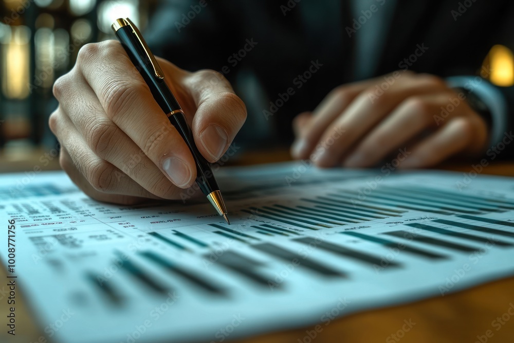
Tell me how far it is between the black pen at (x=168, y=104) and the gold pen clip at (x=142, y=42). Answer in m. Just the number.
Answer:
0.047
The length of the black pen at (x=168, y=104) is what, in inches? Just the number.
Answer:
4.9
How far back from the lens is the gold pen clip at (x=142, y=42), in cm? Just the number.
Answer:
33.2
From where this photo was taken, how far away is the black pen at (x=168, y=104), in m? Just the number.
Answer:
0.310
